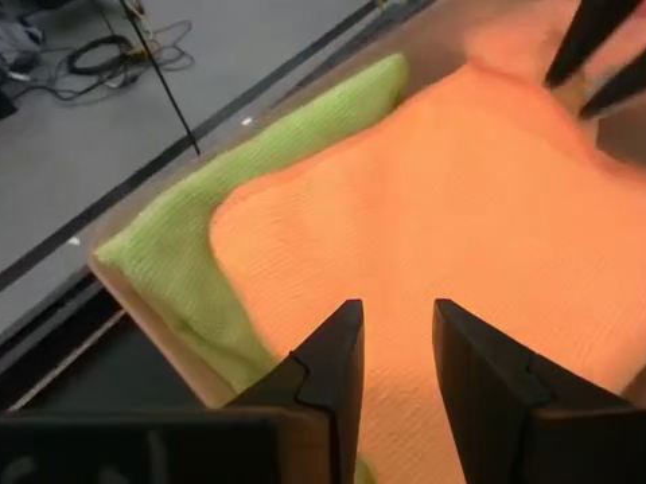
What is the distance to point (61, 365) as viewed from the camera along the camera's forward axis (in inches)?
8.50

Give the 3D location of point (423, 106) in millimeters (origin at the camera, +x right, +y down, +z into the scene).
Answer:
(48, -65, 206)

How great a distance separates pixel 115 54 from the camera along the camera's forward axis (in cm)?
220.4

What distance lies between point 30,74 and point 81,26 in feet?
1.490

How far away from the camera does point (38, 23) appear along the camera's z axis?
8.072ft

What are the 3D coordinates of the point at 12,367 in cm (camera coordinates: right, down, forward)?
(-13.8, 5.6, 20.5)

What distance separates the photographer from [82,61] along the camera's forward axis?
221.5 cm

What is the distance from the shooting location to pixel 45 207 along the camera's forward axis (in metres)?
1.660

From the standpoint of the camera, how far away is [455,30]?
249 millimetres

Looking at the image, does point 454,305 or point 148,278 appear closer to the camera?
point 454,305

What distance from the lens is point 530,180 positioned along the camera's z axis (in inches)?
7.01

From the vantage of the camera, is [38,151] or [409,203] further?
[38,151]

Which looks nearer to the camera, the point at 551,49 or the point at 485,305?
the point at 485,305

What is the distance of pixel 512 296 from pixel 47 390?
210mm

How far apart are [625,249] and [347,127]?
126 millimetres

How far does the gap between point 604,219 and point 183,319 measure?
165 mm

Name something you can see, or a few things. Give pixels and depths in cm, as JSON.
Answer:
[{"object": "folded orange towel", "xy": [491, 230], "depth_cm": 16.7}, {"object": "lime green towel", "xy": [175, 256], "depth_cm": 16.0}]

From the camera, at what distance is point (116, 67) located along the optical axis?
6.974ft
